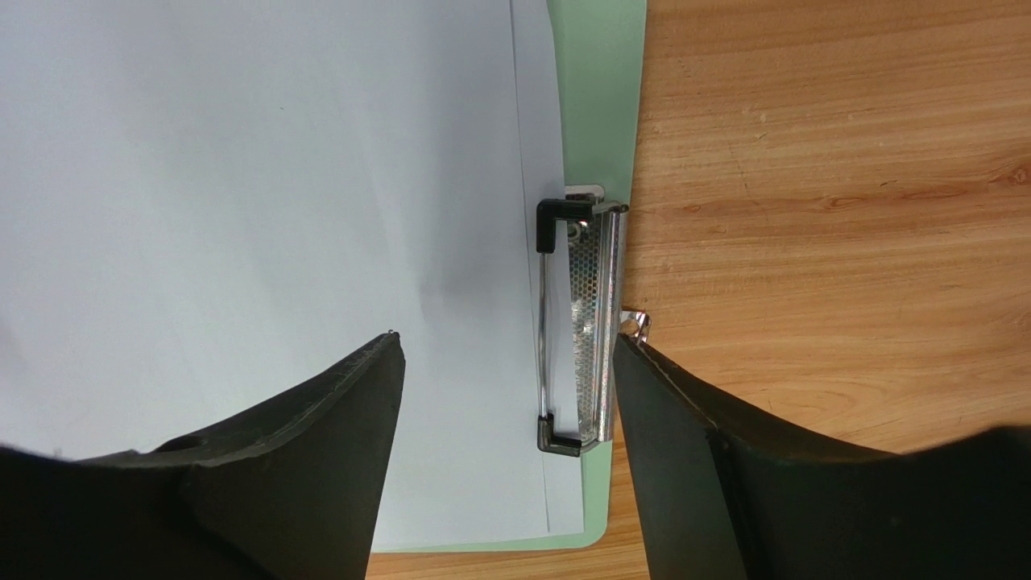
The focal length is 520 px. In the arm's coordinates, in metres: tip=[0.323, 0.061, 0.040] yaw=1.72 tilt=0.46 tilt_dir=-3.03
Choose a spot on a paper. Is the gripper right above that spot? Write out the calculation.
Paper: at (267, 170)
Where the gripper would land: (505, 309)
Offset right in the image ~ -0.069 m
Offset up in the image ~ 0.048 m
Image right, in the arm's axes = (cos(yaw), sin(yaw)) = (cos(1.72), sin(1.72)) = (-0.149, 0.989)
Image up, in the arm's axes = (-sin(yaw), cos(yaw)) = (-0.989, -0.149)
Move = offset right * image right + offset up * image up = -0.069 * (-0.149, 0.989) + 0.048 * (-0.989, -0.149) = (-0.037, -0.075) m
Target = tip + move = (0.323, 0.061) + (-0.037, -0.075) = (0.286, -0.014) m
Distance to move = sqrt((-0.037)**2 + (-0.075)**2) = 0.084 m
Lined up (within 0.02 m)? 0.084 >= 0.02, so no
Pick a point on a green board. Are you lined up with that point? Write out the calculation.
Green board: at (596, 25)
Where the gripper would land: (505, 309)
Offset right in the image ~ 0.025 m
Offset up in the image ~ 0.084 m
Image right, in the arm's axes = (cos(yaw), sin(yaw)) = (cos(1.72), sin(1.72)) = (-0.149, 0.989)
Image up, in the arm's axes = (-sin(yaw), cos(yaw)) = (-0.989, -0.149)
Move = offset right * image right + offset up * image up = 0.025 * (-0.149, 0.989) + 0.084 * (-0.989, -0.149) = (-0.087, 0.012) m
Target = tip + move = (0.323, 0.061) + (-0.087, 0.012) = (0.236, 0.073) m
Distance to move = sqrt((-0.087)**2 + 0.012**2) = 0.088 m
Lined up (within 0.02 m)? 0.088 >= 0.02, so no
